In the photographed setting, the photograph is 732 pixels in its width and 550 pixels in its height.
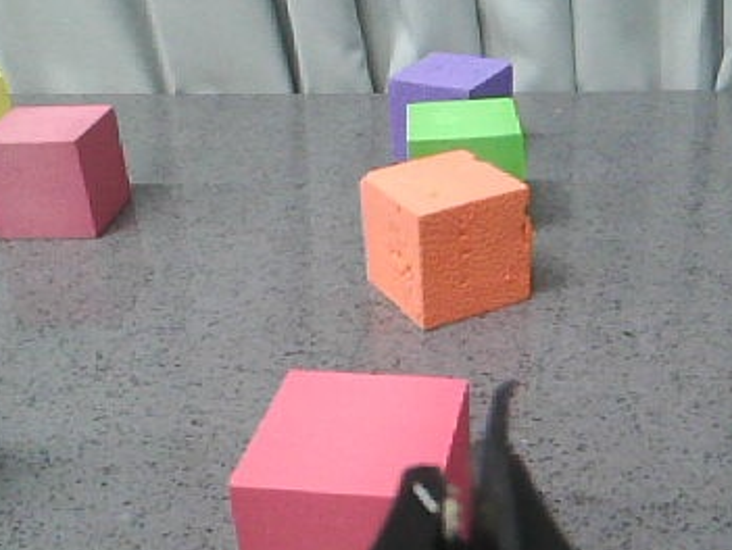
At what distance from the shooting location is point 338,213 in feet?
2.002

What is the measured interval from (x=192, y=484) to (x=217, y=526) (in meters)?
0.027

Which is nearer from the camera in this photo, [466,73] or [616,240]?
[616,240]

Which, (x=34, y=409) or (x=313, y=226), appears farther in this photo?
(x=313, y=226)

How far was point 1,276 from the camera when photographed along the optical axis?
570 millimetres

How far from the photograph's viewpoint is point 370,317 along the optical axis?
49.7cm

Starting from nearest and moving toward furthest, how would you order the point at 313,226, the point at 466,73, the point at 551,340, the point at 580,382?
the point at 580,382
the point at 551,340
the point at 313,226
the point at 466,73

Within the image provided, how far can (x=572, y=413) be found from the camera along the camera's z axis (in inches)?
16.30

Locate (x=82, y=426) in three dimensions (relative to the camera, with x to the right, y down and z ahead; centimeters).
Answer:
(-11.7, 6.2, 43.9)

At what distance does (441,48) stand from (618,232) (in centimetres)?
28.2

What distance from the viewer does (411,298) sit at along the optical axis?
0.484 meters

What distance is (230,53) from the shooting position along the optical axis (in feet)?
2.680

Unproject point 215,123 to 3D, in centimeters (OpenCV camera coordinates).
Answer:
(-11.0, -11.2, 76.9)

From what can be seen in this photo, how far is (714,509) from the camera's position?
1.169 ft

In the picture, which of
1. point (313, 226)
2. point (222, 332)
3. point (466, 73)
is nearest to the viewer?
point (222, 332)

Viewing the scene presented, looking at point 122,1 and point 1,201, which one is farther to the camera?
point 122,1

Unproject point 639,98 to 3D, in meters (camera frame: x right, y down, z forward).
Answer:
(0.204, -0.132, 0.752)

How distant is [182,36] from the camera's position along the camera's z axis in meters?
0.816

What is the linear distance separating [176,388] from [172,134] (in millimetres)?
342

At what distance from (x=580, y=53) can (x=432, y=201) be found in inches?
13.98

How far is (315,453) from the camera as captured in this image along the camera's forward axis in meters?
0.309

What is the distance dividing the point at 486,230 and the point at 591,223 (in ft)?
0.397

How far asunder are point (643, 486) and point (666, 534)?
1.01 inches
